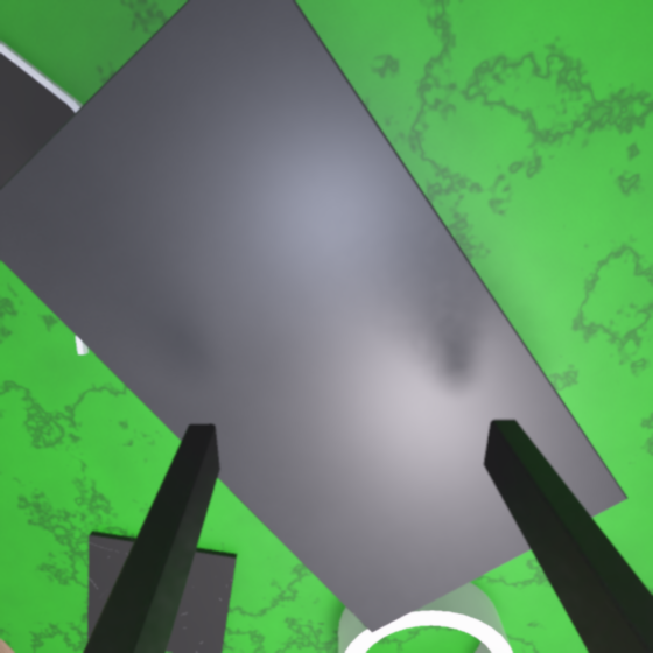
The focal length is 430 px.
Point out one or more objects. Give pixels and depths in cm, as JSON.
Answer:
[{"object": "tile", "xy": [197, 601], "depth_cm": 24.7}, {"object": "box", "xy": [292, 304], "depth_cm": 12.7}]

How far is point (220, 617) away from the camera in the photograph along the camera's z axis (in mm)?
250

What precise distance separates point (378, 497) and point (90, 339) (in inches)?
4.15

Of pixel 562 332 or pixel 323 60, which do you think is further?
pixel 562 332

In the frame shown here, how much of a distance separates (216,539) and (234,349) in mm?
155

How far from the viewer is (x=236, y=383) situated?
13.5 centimetres

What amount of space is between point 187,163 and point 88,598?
0.258 metres

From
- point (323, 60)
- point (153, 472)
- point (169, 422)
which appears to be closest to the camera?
point (323, 60)

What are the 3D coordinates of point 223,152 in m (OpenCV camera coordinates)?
(-0.027, -0.046, 0.114)

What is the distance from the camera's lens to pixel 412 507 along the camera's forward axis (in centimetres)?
14.9

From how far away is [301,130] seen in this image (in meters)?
0.112

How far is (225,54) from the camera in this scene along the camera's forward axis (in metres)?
0.107

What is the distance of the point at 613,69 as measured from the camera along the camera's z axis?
16.3cm

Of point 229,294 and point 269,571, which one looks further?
point 269,571

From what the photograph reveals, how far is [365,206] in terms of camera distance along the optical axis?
4.63 inches

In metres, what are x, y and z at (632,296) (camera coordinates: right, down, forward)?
(0.134, -0.013, 0.190)

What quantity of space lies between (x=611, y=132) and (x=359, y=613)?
0.210 metres

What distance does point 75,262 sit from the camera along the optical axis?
0.406 ft
